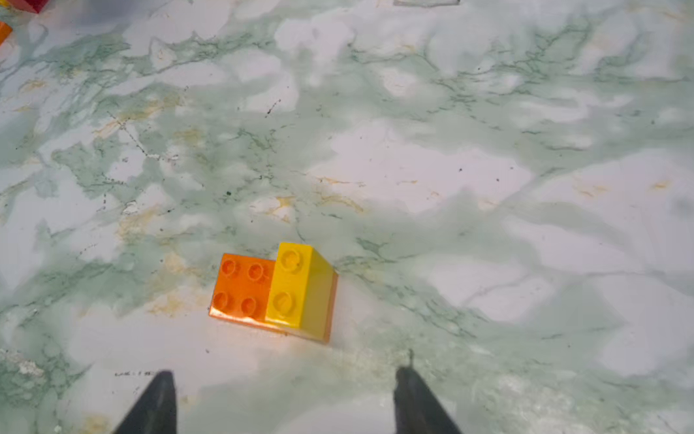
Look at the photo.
camera to the taller yellow two-stud brick at column 299, row 288 distance pls
(a) 1.8 inches
(b) 7.3 inches
(c) 3.6 inches
(d) 14.9 inches
Answer: b
Determine the distance from the flat orange four-stud plate at column 241, row 288 to the surface at column 467, row 40.
(a) 15.9 inches
(b) 3.4 inches
(c) 1.6 inches
(d) 7.4 inches
Answer: d
Determine the additional camera distance of the surface at column 162, row 287 over the flat orange four-stud plate at column 241, row 288.
(a) 1.3 inches
(b) 2.3 inches
Answer: a
